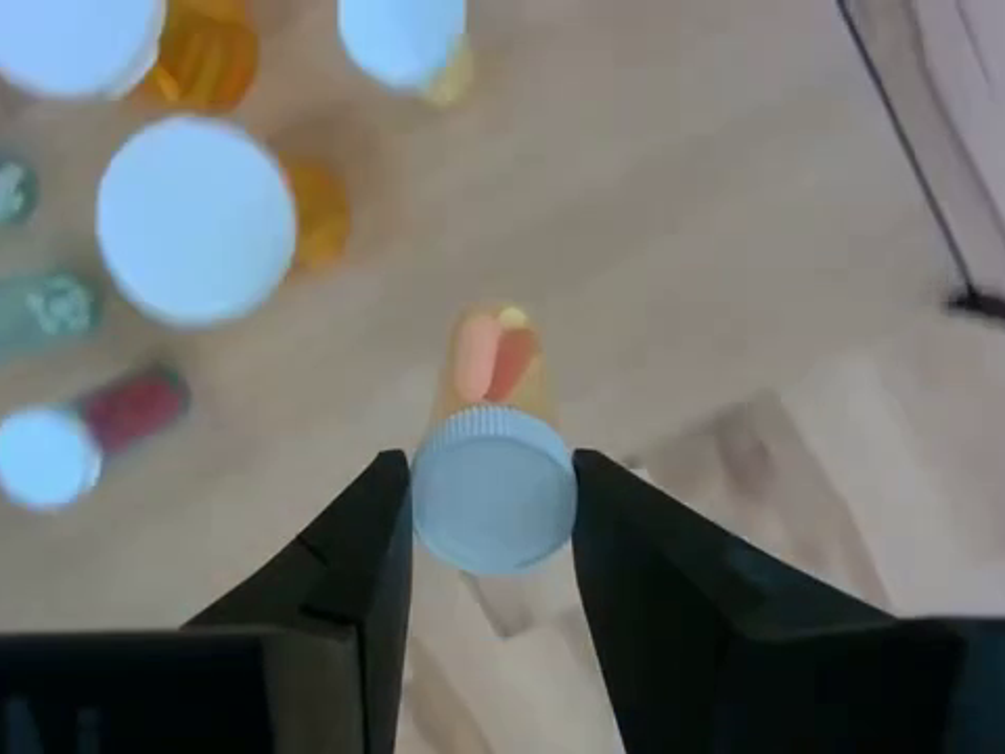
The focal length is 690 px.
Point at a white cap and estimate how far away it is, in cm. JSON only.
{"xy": [197, 212], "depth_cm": 15.1}
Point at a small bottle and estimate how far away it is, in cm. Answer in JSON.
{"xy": [57, 440], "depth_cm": 17.5}
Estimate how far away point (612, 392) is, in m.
0.215
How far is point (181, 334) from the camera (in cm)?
22.9
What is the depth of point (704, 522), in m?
0.080
